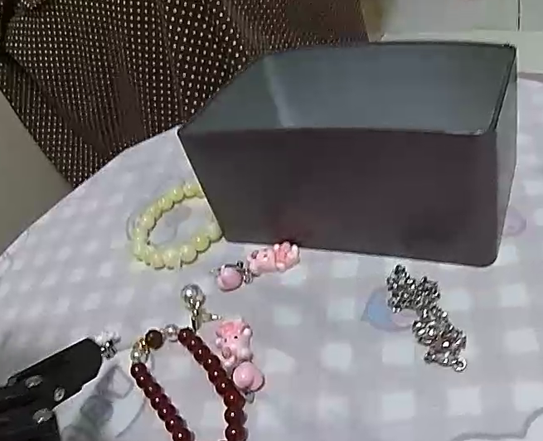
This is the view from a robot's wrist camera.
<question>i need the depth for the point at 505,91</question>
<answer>about 18.8 cm</answer>
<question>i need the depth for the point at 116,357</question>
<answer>about 23.6 cm</answer>
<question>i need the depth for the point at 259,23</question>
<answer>about 73.2 cm</answer>
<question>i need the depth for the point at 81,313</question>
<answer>about 27.2 cm</answer>
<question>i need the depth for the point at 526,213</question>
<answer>about 22.4 cm</answer>
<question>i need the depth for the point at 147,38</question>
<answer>about 69.3 cm</answer>
